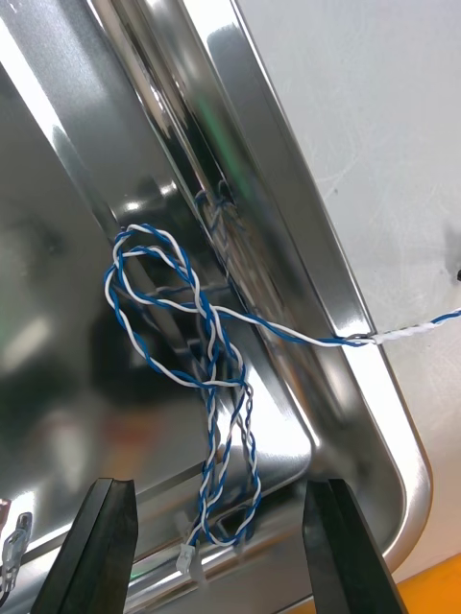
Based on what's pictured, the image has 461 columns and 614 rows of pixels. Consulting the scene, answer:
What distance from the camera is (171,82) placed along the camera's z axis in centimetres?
10.3

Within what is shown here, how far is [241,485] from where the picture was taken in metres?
0.148

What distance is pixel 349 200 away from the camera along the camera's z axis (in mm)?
128

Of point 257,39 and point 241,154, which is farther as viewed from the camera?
point 257,39

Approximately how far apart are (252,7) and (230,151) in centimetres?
5.2

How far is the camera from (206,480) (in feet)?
0.477

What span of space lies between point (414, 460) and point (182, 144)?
0.121 metres

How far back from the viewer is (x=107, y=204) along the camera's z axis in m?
0.119

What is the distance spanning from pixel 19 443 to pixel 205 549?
0.268 feet

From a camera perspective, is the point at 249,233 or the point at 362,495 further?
the point at 362,495

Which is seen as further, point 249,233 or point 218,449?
point 218,449

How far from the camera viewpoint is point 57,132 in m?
0.113

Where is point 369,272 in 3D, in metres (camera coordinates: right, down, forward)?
(0.052, -0.012, 0.135)

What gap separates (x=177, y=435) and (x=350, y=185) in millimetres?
107

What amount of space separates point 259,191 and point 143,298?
5.4 centimetres

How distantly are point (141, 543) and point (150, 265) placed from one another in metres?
0.111

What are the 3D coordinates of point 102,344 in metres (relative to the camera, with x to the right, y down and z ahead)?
(-0.041, 0.013, 0.129)

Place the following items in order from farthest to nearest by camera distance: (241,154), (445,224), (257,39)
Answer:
(445,224) → (257,39) → (241,154)

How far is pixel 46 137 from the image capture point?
11.3 centimetres

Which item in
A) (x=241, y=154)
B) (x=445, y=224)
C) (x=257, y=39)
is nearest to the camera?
(x=241, y=154)

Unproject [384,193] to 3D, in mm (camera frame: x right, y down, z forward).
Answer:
(55, -39, 128)

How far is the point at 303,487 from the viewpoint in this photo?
150 mm

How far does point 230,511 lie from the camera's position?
15.0 cm
